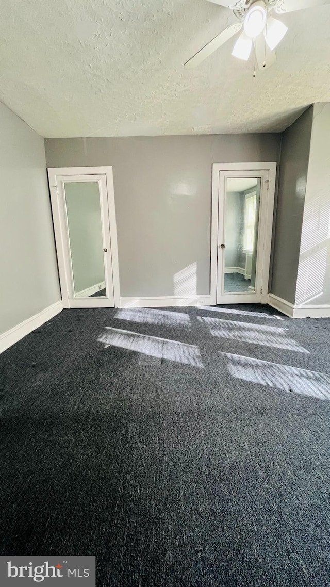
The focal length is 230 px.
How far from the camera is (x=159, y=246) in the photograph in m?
3.60

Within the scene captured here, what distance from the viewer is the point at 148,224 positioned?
354 cm

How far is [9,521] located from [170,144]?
13.1ft

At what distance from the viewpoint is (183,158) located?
11.1 ft

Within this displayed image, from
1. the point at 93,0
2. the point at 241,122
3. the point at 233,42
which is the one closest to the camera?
the point at 93,0

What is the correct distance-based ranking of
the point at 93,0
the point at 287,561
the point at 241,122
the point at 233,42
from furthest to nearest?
the point at 241,122
the point at 233,42
the point at 93,0
the point at 287,561

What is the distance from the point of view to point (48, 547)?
31.0 inches

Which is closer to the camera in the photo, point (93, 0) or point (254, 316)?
point (93, 0)

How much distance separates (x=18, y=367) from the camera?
6.67 feet

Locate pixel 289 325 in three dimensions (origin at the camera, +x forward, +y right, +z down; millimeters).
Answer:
(2850, 1550, 401)

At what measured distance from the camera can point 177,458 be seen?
1120 mm

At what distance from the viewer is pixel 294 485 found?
0.99m

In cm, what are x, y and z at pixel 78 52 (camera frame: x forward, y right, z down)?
(184, -70, -194)

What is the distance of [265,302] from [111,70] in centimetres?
349

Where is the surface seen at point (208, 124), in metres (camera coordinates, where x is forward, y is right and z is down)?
(3.01, 0.57, -2.23)

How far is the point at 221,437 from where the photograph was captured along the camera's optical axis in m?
1.24

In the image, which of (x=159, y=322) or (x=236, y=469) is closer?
(x=236, y=469)

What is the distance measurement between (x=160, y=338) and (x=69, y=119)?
2.88 meters

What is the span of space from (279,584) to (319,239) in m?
3.20

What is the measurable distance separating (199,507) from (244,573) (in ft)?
0.73

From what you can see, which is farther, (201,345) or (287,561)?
(201,345)

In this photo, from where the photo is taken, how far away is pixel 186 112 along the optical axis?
273cm

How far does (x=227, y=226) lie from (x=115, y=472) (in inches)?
133
